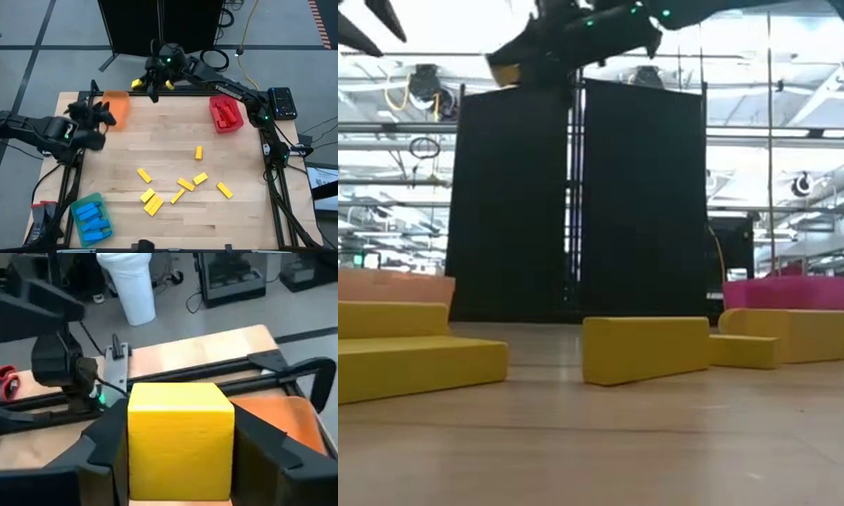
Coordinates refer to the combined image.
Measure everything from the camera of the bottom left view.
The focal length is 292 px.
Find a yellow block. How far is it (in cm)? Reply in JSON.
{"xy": [180, 438], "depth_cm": 8.0}
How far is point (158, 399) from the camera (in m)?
0.087
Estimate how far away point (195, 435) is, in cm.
8.0
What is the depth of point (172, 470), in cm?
8.2
